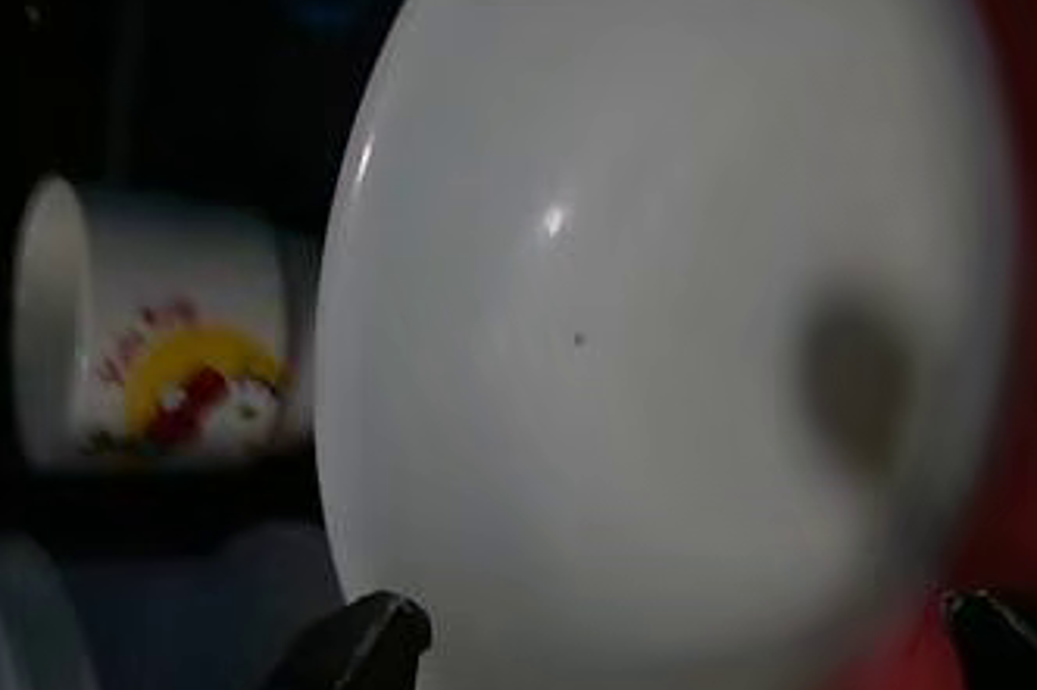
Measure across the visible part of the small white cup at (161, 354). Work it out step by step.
Physical size ≈ 7.5 cm
Edges: (157, 466), (168, 201)
Apparent size = √((168 − 157)² + (466 − 201)²) = 265 px
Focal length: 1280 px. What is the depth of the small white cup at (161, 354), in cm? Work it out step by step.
Depth = focal length × physical size ÷ apparent size = 1280 × 7.5 ÷ 265 = 36.2 cm
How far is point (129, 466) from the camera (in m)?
0.36
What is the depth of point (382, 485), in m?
0.24
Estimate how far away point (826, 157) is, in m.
0.21
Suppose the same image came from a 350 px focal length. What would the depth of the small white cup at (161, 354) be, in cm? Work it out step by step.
Depth = focal length × physical size ÷ apparent size = 350 × 7.5 ÷ 265 = 9.9 cm
